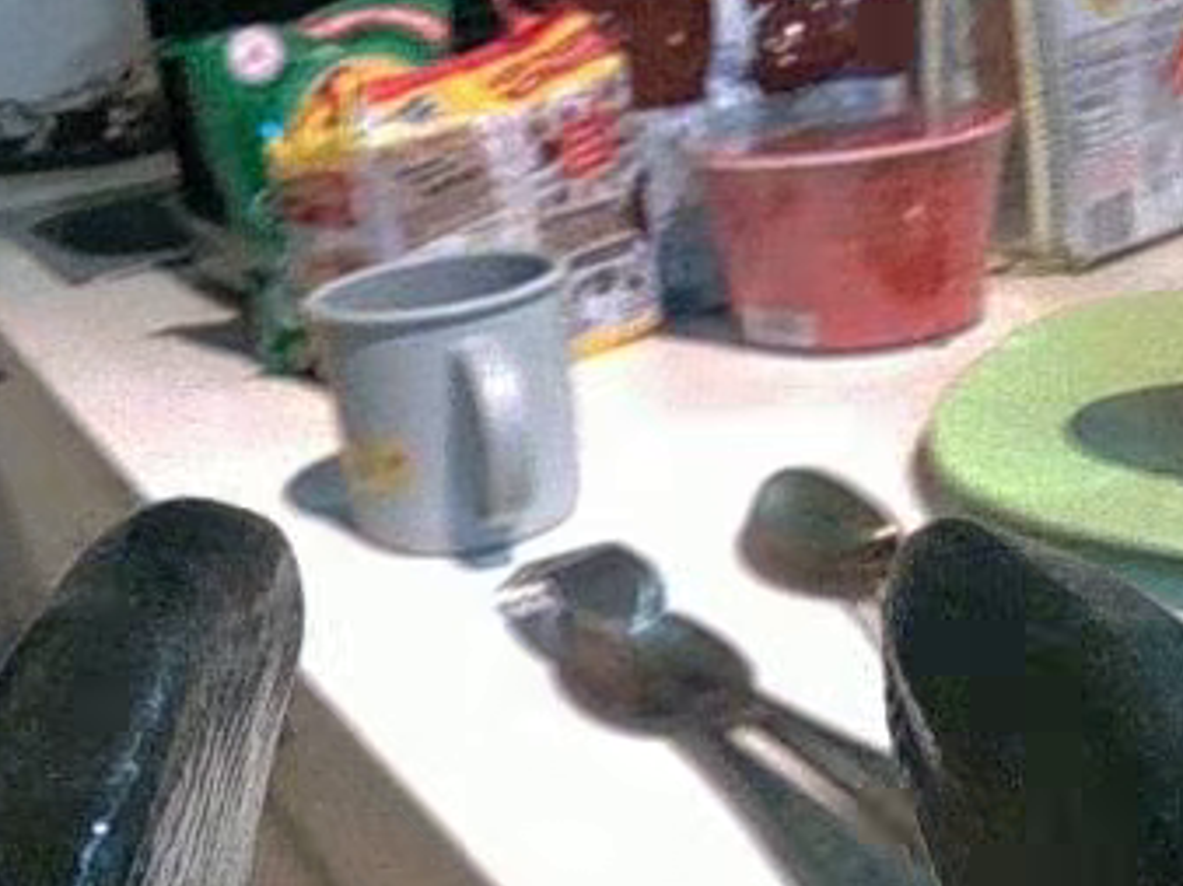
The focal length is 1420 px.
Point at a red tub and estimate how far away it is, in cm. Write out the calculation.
Position in the image: (852, 225)
Edges: (718, 245), (991, 225)
Span in pixels = √((991 − 718)² + (245 − 225)²) = 274 px
True span ≈ 10.6 cm
Distance = focal length × true span / span in pixels = 1420 × 10.6 / 274 = 54.9 cm
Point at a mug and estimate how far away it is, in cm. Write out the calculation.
Position in the image: (439, 348)
Edges: (342, 417), (568, 391)
Span in pixels = √((568 − 342)² + (417 − 391)²) = 227 px
True span ≈ 7.1 cm
Distance = focal length × true span / span in pixels = 1420 × 7.1 / 227 = 44.4 cm
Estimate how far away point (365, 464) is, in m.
0.449
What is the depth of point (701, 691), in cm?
33.0
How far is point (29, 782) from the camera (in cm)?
6.7
